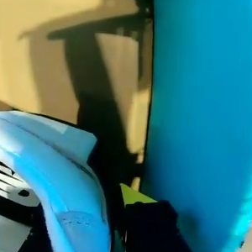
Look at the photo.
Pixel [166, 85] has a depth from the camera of 13.8 centimetres.
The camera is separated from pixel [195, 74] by 9.2 centimetres.
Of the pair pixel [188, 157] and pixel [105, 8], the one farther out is pixel [105, 8].
